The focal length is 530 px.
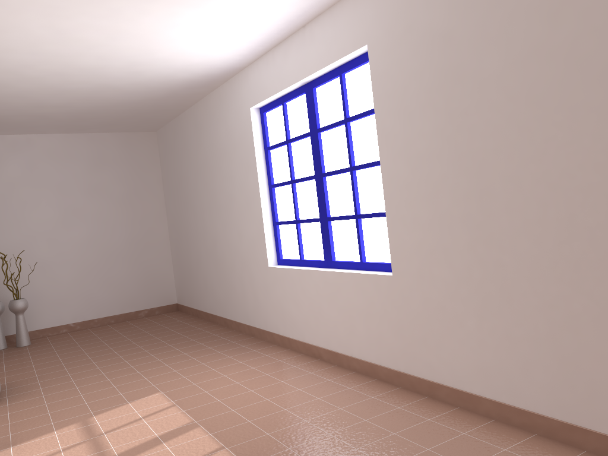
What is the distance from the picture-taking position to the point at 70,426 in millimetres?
3295

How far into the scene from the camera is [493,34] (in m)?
2.45

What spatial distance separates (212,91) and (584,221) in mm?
4070

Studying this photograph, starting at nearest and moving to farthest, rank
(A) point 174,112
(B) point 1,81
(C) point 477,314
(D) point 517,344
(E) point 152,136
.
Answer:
(D) point 517,344 < (C) point 477,314 < (B) point 1,81 < (A) point 174,112 < (E) point 152,136

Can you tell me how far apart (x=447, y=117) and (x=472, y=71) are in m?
0.26

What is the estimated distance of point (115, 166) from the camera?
6990mm

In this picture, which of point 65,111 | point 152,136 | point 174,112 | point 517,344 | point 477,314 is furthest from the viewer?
point 152,136

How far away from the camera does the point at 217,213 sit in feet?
18.6

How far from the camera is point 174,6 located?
321 centimetres

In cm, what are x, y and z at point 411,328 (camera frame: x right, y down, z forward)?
(65, 61, 318)

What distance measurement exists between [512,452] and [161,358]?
3.27 m

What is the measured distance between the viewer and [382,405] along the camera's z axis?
3043 millimetres

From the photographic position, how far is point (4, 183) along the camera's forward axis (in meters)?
6.33

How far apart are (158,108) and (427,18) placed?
12.6 ft

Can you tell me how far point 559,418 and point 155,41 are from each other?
341 centimetres

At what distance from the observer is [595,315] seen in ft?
7.16

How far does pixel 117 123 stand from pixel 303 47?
11.4 ft

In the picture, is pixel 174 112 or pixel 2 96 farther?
pixel 174 112

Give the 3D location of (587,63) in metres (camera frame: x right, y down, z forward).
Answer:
(1.13, -0.65, 2.09)

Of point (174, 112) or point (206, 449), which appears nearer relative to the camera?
point (206, 449)

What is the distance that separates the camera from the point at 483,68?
2.52 m

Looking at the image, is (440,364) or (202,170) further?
(202,170)

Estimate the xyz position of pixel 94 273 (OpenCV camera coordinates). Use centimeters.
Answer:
(-271, 59, 681)
